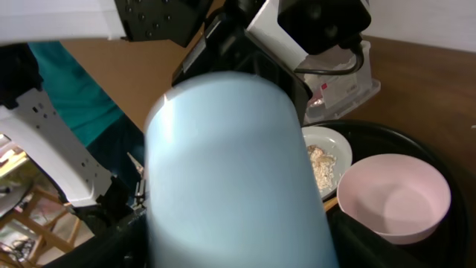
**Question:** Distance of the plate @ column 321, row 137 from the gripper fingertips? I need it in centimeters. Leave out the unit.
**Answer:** 42.4

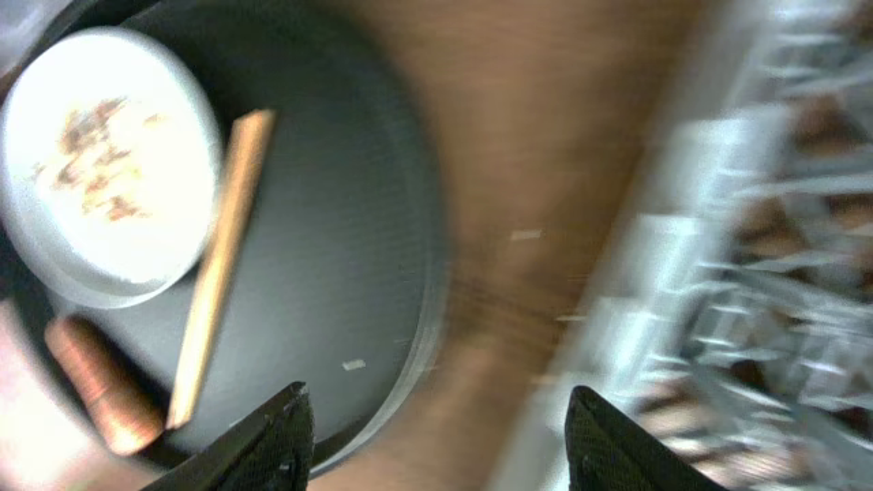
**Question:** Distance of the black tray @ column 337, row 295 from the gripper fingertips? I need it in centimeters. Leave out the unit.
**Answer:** 21.4

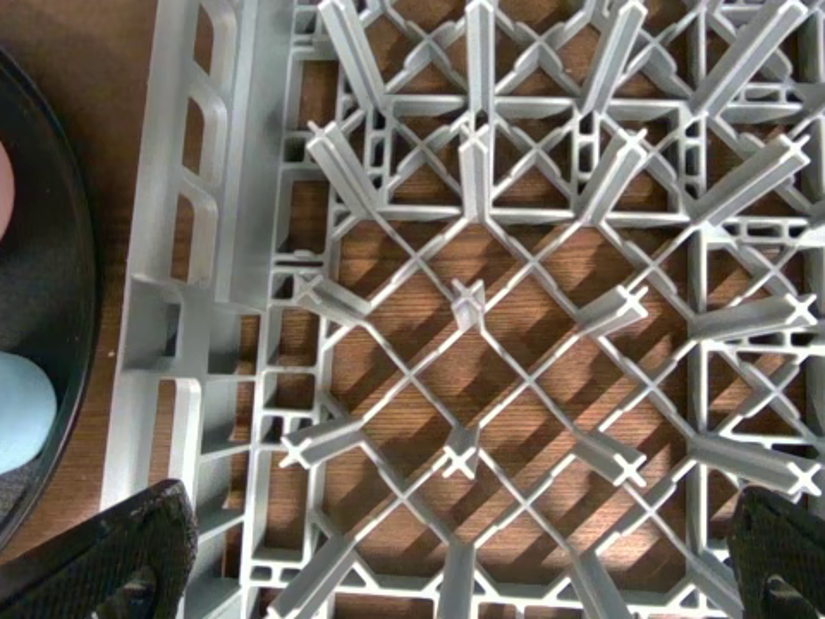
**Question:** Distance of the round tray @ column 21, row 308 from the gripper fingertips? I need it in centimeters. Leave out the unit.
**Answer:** 29.9

